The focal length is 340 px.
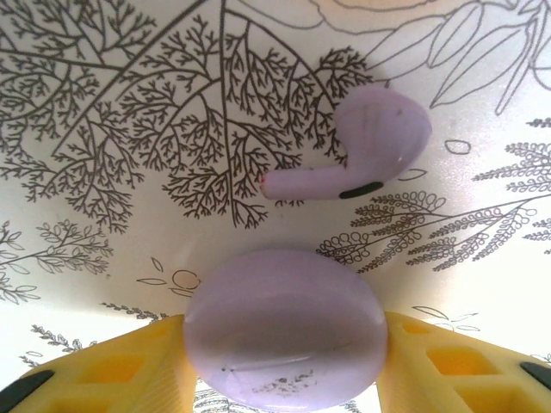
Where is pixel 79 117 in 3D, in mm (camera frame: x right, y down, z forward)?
(-40, -18, 67)

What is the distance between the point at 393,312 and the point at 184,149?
67 mm

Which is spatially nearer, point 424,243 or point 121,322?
point 424,243

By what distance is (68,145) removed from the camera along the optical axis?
70 mm

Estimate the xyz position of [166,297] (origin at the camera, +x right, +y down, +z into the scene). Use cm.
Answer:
(-3.1, 2.5, 9.4)

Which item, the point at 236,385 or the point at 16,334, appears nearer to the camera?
the point at 236,385

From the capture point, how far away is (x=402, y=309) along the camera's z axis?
9.2 cm

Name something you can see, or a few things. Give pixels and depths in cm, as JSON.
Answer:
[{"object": "lilac earbud", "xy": [379, 146], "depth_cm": 5.5}]

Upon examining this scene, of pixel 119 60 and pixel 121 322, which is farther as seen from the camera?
pixel 121 322

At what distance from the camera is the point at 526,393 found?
53 millimetres

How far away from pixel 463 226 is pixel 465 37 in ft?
0.134

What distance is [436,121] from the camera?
0.211 ft

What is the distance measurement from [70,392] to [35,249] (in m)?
0.045

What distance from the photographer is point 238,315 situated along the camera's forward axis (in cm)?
6.7

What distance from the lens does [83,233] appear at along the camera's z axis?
0.083m

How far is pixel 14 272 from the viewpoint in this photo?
0.091m

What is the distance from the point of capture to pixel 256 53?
0.059 meters
